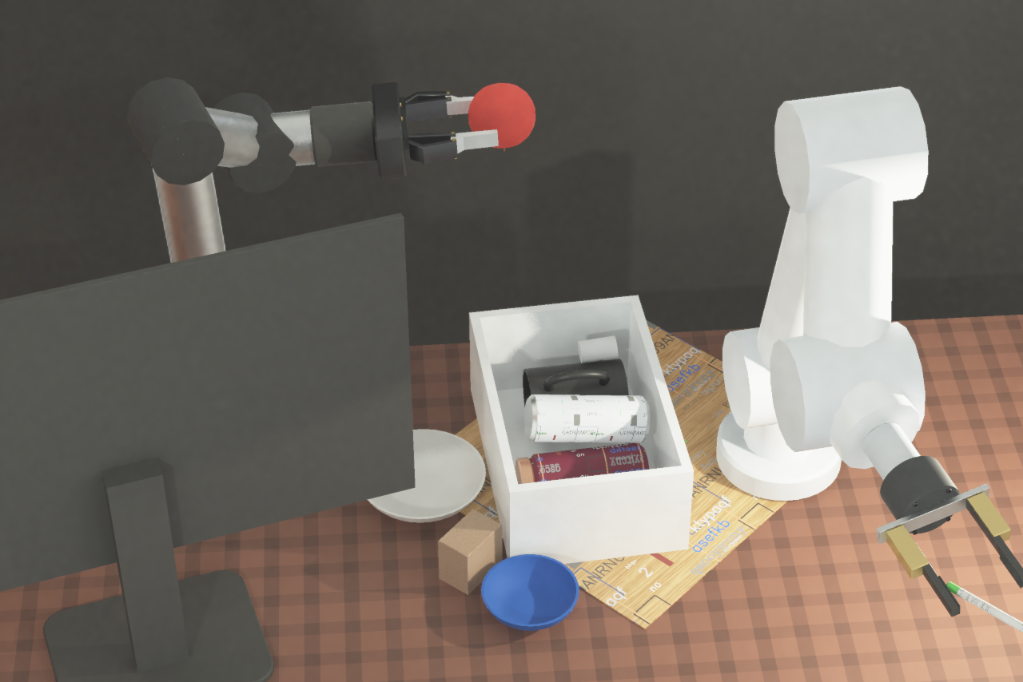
**Question:** What's the range from the camera to pixel (x=240, y=596), in m? Roughly is fine.
**Answer:** 2.4

**Question:** Compute the depth of the bowl located at (x=530, y=592) in camera coordinates. I need it in m. Roughly is fine.
**Answer:** 2.4

**Question:** i need the depth for the cylinder located at (x=598, y=349)
I need it in m. Roughly is fine.
**Answer:** 2.6

**Question:** Pixel (x=718, y=113) and the cylinder located at (x=598, y=349): distance, in m? Roughly is fine.
**Answer:** 0.5

**Question:** What's the camera depth reading for the box located at (x=470, y=551), in m? Roughly is fine.
**Answer:** 2.4

**Question:** closer one? pixel (x=762, y=428) / pixel (x=737, y=322)
**Answer:** pixel (x=762, y=428)

**Question:** Which one is closer to the lens, pixel (x=882, y=206) or pixel (x=697, y=43), in this image?
**Answer:** pixel (x=882, y=206)

